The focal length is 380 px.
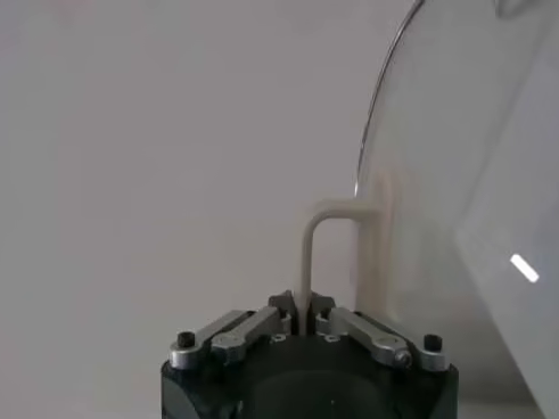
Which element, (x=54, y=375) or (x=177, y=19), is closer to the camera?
(x=177, y=19)

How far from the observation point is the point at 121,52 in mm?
493

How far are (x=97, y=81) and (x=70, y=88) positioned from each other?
4.0cm

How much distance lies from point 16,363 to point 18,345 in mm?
32

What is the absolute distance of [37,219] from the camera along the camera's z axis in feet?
1.751

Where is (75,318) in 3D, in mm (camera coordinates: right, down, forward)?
(-305, 162, 554)

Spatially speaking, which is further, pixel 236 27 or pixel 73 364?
pixel 73 364

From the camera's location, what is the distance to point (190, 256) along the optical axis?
53.1 cm

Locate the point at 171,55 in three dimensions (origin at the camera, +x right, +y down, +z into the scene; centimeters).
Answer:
(-14.2, -20.2, 49.0)

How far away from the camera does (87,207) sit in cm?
52.7

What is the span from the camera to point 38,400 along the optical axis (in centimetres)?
58.3

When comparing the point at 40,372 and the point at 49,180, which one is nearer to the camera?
the point at 49,180

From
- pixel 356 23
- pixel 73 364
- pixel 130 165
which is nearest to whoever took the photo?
pixel 356 23

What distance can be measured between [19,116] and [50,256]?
0.201 m

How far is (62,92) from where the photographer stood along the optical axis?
0.507m

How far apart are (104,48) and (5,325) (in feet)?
1.432

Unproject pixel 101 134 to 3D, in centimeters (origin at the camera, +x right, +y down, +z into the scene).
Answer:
(-24.4, -10.2, 51.2)

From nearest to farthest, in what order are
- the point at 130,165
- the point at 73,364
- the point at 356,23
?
the point at 356,23, the point at 130,165, the point at 73,364

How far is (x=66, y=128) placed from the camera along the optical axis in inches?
20.21

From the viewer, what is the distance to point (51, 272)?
0.545 metres

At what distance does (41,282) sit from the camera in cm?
54.8

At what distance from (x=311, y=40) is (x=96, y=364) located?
0.560 meters

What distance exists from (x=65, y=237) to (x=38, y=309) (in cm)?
12.3
